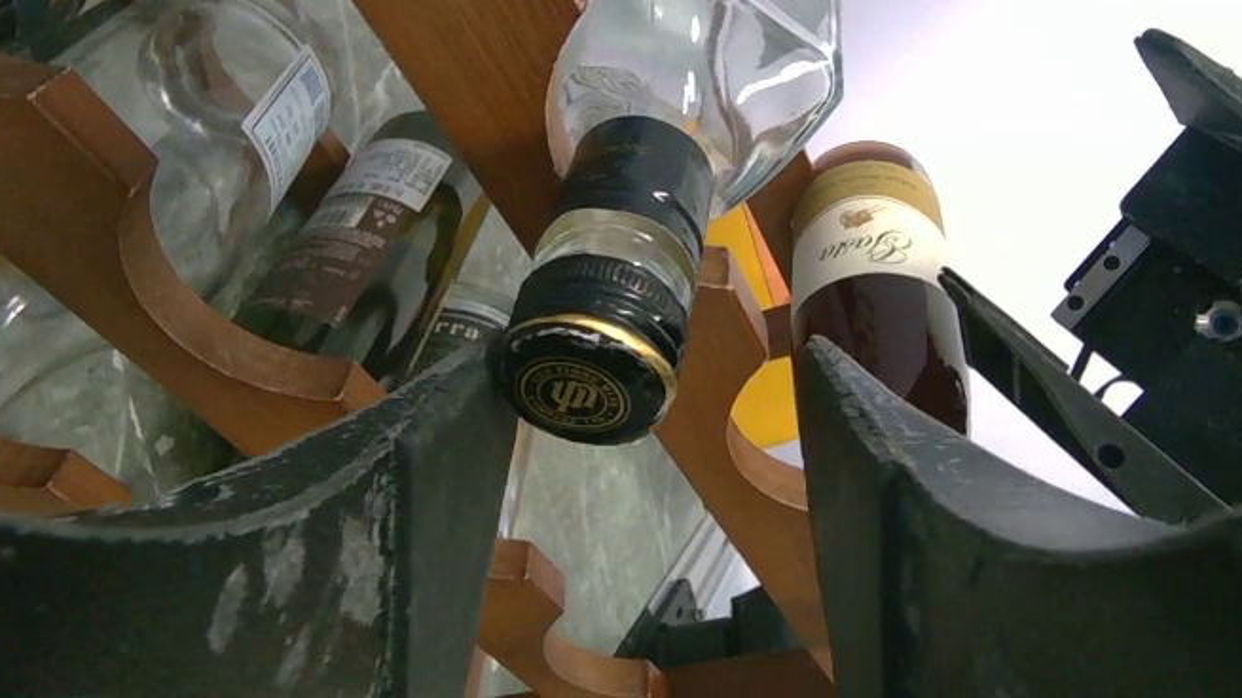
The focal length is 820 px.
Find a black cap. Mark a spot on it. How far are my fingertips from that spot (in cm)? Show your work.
Where the fingertips would meet: at (656, 344), depth ~ 14.9 cm
Black cap: at (588, 351), depth ~ 11.7 cm
Ahead = object depth - fingertip depth = 11.7 - 14.9 = -3.2 cm
Right of the fingertips ~ -0.8 cm
Down from the fingertips ~ -0.3 cm
Distance = sqrt(ahead**2 + right**2 + down**2) = sqrt((-3.2)**2 + (-0.8)**2 + (-0.3)**2) = 3.3 cm
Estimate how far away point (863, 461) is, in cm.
8.9
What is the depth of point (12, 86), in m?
0.16
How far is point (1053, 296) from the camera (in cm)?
83.7
